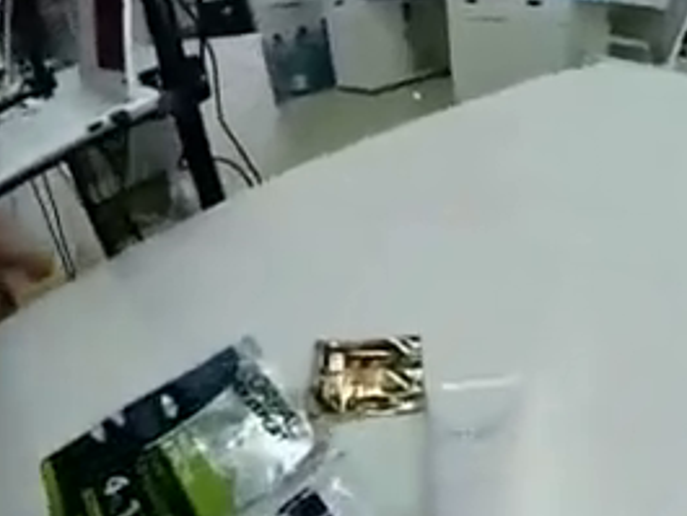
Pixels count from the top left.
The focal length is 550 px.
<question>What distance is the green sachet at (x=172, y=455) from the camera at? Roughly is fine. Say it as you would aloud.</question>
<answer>Twenty-seven centimetres.</answer>
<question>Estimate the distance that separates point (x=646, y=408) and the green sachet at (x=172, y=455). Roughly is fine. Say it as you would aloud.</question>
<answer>Twenty-five centimetres.</answer>
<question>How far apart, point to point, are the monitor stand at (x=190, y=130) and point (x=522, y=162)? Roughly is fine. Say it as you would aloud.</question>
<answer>Forty-one centimetres.</answer>
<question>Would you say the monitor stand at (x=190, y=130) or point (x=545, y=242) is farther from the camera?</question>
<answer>The monitor stand at (x=190, y=130).</answer>
